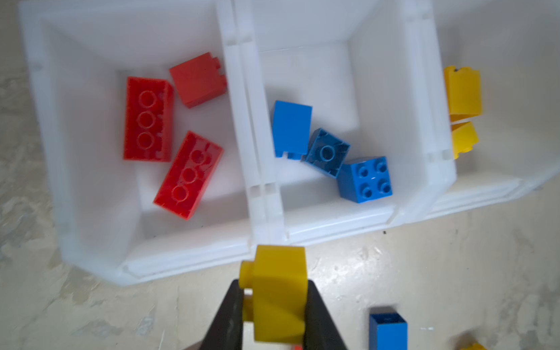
Input: Guess how far the spot at pixel column 236, row 79 is from the lens. Report lengths in cm.
Output: 13.7
Input: Of the spot at pixel column 315, row 92 and the spot at pixel column 47, row 84, which is a longer way from the camera?
Output: spot at pixel column 315, row 92
Input: How distant is the spot at pixel column 302, row 133 from the spot at pixel column 315, row 92 (cm)?
Output: 5.6
Input: Is the spot at pixel column 499, row 195 located more distant from the camera compared to the spot at pixel column 300, row 282? (Y/N)
Output: Y
Input: How much distance separates the camera from the spot at pixel column 145, row 100 (cm)?
Output: 18.4
